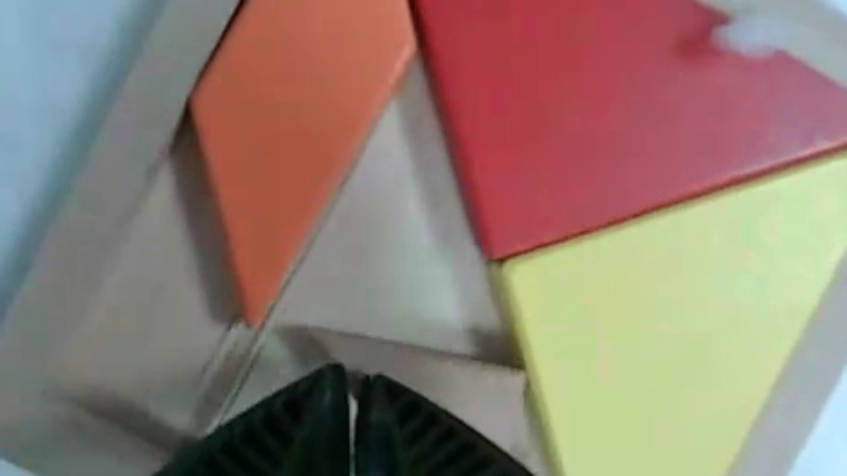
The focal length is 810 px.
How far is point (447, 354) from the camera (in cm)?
12.7
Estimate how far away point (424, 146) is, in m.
0.122
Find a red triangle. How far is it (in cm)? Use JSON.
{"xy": [591, 103], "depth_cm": 12.0}
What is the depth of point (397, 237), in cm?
12.3
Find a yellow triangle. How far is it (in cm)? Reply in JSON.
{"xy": [660, 323], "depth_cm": 12.5}
